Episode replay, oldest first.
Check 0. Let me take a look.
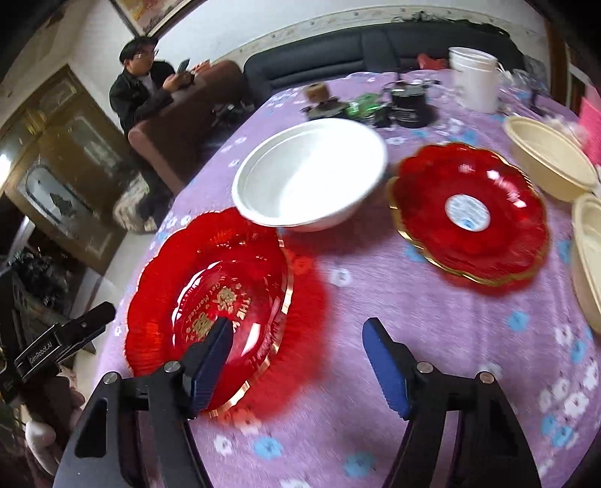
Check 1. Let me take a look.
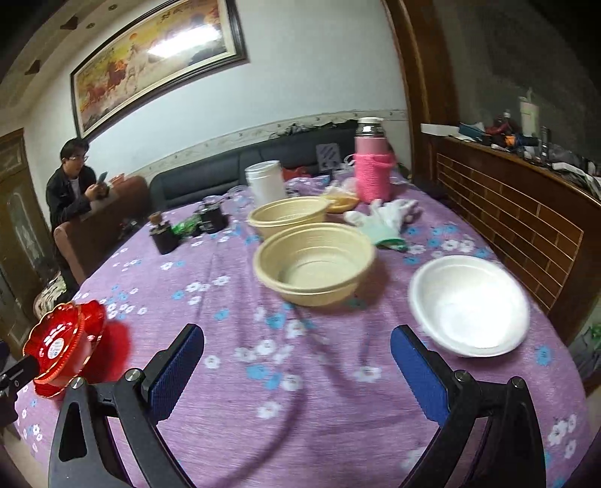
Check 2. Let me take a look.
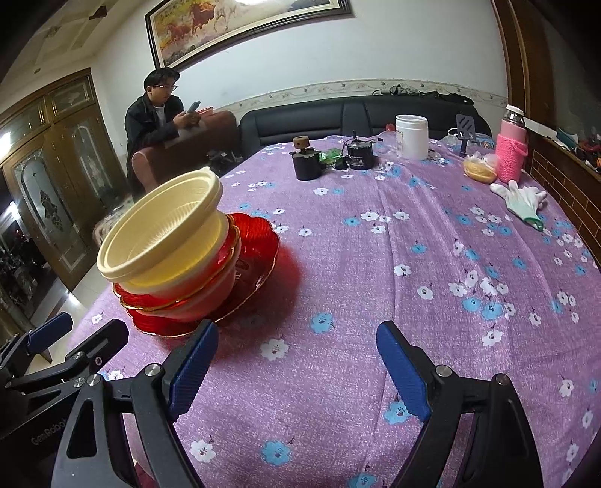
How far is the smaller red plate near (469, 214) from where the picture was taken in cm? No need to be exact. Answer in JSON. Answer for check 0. {"value_cm": 17}
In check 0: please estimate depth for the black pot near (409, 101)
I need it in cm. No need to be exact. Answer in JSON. {"value_cm": 24}
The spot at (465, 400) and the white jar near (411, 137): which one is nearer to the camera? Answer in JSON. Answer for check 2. {"value": "spot at (465, 400)"}
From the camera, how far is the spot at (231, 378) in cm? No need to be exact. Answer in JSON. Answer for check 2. {"value_cm": 18}
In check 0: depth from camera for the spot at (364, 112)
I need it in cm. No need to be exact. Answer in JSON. {"value_cm": 29}
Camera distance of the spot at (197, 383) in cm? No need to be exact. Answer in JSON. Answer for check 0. {"value_cm": 7}
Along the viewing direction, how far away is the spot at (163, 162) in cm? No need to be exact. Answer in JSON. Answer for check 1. {"value_cm": 163}
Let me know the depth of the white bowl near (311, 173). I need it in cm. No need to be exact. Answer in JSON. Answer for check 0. {"value_cm": 25}
